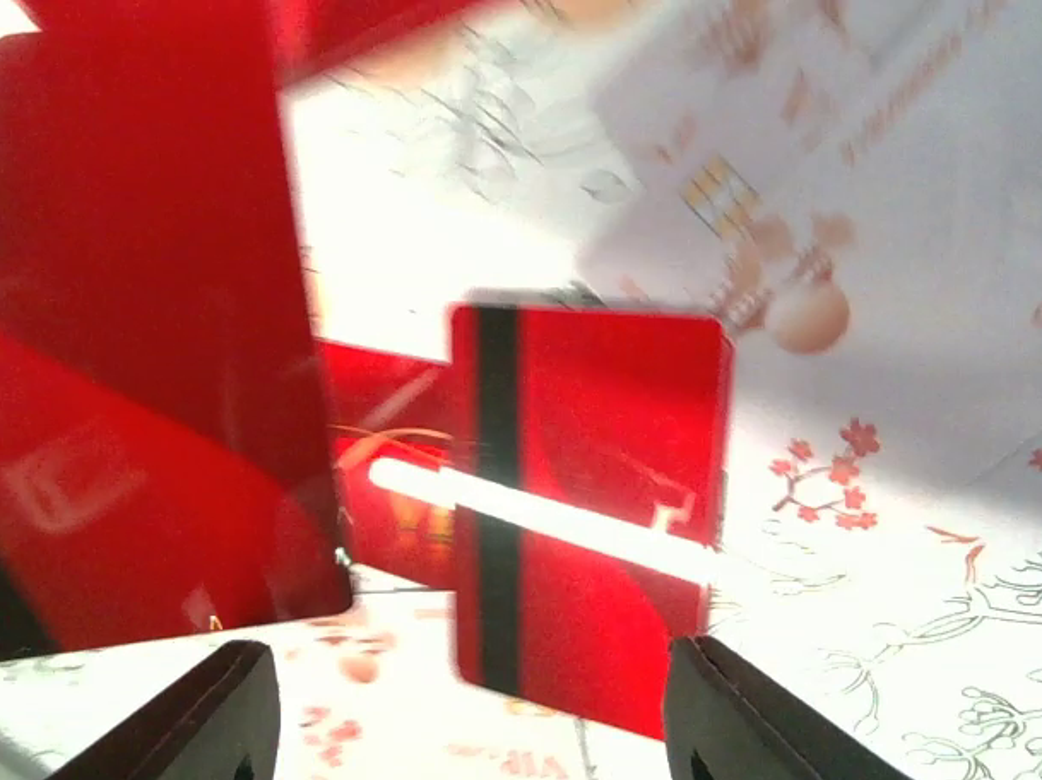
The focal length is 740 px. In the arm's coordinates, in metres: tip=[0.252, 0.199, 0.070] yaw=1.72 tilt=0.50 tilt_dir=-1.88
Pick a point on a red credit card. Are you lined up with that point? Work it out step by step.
Red credit card: pixel (591, 389)
Spot straight below the gripper: (615, 526)
Offset right in the picture ≈ -0.005 m
Offset up in the picture ≈ 0.027 m
Picture right, in the arm's axes = (cos(yaw), sin(yaw)) = (cos(1.72), sin(1.72)) = (-0.149, 0.989)
Picture up, in the arm's axes = (-sin(yaw), cos(yaw)) = (-0.989, -0.149)
Move = offset right × picture right + offset up × picture up = -0.005 × (-0.149, 0.989) + 0.027 × (-0.989, -0.149) = (-0.026, -0.009) m
Target = tip + move = (0.252, 0.199) + (-0.026, -0.009) = (0.226, 0.190) m
Distance to move = √((-0.026)² + (-0.009)²) = 0.028 m
Lined up (within 0.02 m)? 0.028 ≥ 0.02, so no
